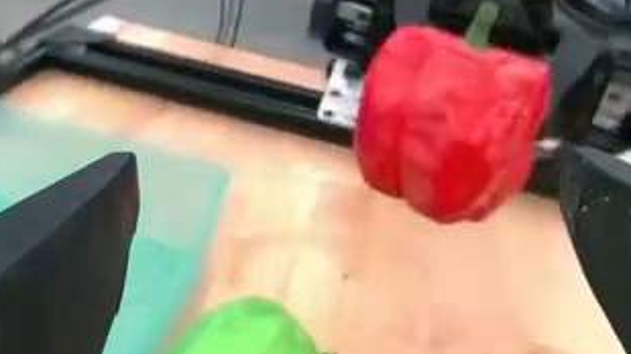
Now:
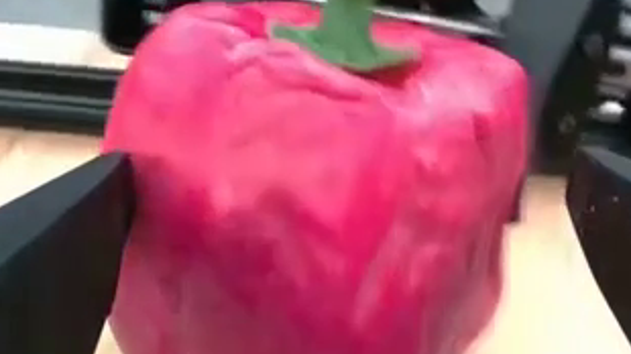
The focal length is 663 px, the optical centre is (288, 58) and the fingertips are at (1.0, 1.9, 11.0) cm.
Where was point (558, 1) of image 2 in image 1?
[579, 50]
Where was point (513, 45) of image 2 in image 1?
[550, 66]
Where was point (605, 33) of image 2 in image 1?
[606, 74]
